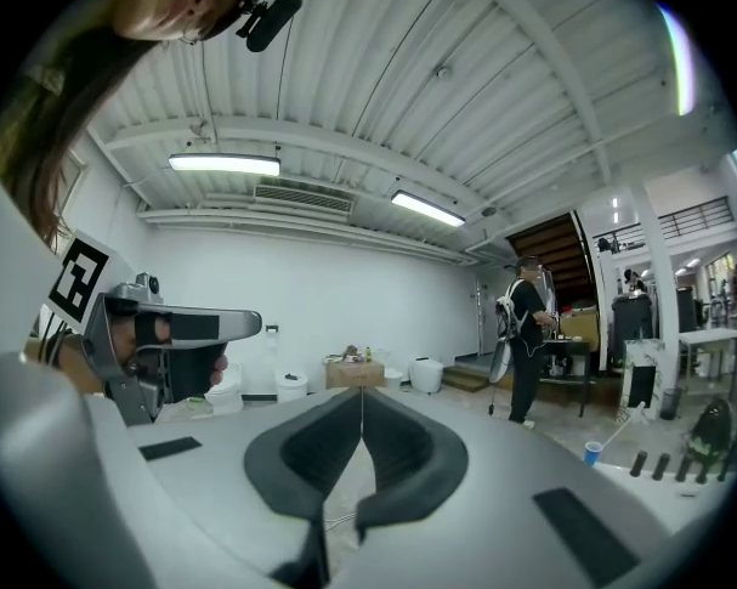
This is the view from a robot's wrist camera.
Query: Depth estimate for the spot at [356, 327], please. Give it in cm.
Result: 281.3 centimeters
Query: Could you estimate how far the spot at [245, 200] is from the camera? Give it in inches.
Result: 79.4 inches
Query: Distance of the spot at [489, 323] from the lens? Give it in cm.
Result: 413.5 centimeters
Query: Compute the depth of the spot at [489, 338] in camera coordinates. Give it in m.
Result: 4.073 meters
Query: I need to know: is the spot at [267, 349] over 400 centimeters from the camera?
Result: No
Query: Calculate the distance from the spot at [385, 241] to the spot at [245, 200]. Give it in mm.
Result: 2112 millimeters
